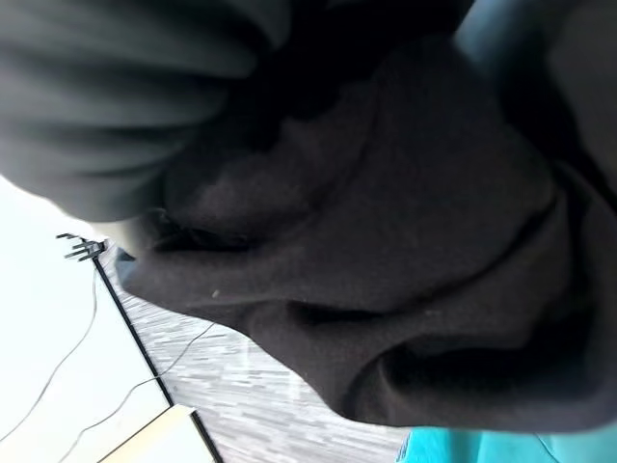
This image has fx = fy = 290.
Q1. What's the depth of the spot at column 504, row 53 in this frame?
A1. About 6.2 cm.

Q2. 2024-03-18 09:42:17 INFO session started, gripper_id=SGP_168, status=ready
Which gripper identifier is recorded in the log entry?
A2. SGP_168

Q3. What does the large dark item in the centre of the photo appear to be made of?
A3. It appears to be made of soft woven fabric.

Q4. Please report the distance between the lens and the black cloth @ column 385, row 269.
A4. About 6.0 cm.

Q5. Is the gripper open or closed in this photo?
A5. It cannot be determined from this view.

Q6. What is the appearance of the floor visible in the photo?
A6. The floor is grey with a streaked pattern of lighter and darker tones.

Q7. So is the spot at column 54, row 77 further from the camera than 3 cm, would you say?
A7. Yes.

